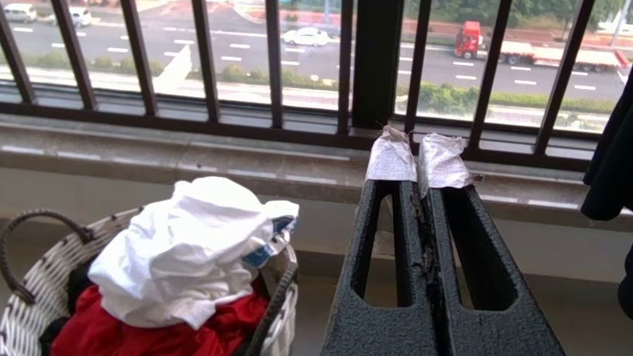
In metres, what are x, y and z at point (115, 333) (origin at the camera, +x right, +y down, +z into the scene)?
(-0.251, 0.197, 0.694)

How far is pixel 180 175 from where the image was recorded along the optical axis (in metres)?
1.073

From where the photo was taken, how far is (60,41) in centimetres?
107.4

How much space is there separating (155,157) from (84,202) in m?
0.239

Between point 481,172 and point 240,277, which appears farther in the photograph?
point 481,172

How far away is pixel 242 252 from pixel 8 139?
2.328ft

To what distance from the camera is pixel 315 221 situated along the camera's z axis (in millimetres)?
1118

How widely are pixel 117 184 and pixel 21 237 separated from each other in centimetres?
33.5

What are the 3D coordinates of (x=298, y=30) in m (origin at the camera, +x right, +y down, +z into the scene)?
(-0.031, -0.268, 0.955)

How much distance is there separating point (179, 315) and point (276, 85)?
18.94 inches

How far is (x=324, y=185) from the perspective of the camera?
3.379ft

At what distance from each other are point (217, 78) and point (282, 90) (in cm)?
14.1

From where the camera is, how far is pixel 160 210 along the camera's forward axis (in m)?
0.689

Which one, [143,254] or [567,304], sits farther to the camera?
[567,304]

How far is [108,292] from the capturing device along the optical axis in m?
0.667

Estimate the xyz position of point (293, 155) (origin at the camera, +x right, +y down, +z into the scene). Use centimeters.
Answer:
(-4.6, -4.7, 108.8)

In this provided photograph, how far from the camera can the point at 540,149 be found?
964mm

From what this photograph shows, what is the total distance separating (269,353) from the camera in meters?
0.670

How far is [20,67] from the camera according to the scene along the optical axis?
1.076m

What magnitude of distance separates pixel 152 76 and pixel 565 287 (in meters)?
0.976

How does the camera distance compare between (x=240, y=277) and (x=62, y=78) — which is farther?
(x=62, y=78)
